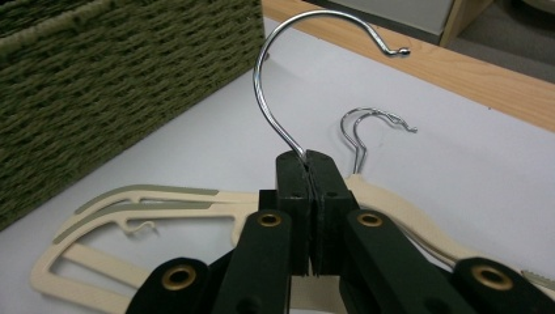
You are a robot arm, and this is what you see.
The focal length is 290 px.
### I'd like the distance from the camera to the green woven basket seen at column 98, row 72.
1) 22.0 cm
2) 10.4 cm
3) 4.9 cm
1

### Depth-wise, which is further back, point column 410, row 250 or point column 297, row 39?
1) point column 297, row 39
2) point column 410, row 250
1

### Which is the far one, point column 217, row 69 or point column 128, row 106?
1) point column 128, row 106
2) point column 217, row 69
2

### Estimate the real-world distance between point column 323, row 223 and the green woven basket seen at column 98, row 72.
1) 44.4 cm
2) 5.5 cm
3) 22.1 cm
4) 11.0 cm
3

### How far into the scene is point column 452, row 215, counting from the camera?
1) 9.3 cm
2) 19.7 cm
2

### Point column 67, row 166: less than 60 cm from camera?
1) No
2) Yes
2

